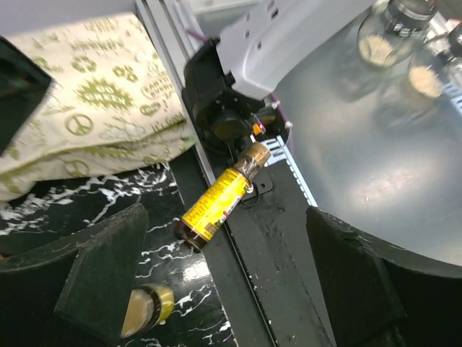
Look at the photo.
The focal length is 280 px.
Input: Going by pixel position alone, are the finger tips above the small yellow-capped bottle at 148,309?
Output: yes
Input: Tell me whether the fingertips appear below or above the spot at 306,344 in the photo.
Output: above
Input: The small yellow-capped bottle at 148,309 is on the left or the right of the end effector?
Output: left
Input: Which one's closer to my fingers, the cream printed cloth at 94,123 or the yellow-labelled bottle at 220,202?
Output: yellow-labelled bottle
